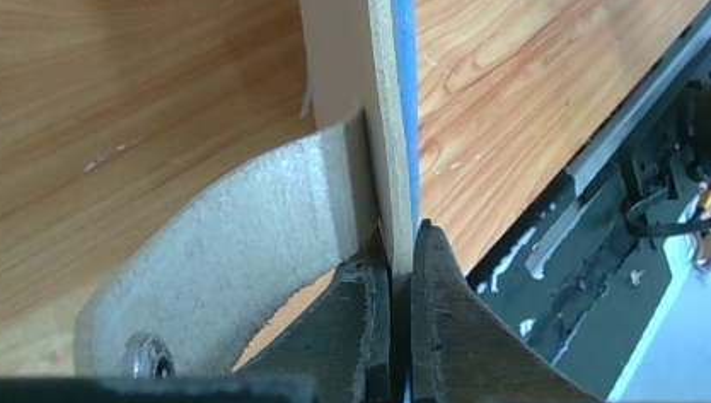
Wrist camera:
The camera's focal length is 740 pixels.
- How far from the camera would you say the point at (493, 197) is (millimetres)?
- 328 millimeters
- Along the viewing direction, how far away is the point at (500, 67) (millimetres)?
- 330 millimeters
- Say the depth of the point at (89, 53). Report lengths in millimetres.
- 196 millimeters
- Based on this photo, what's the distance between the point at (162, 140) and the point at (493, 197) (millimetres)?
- 165 millimeters
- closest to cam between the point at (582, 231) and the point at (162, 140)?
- the point at (162, 140)
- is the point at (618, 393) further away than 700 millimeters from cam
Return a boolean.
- false
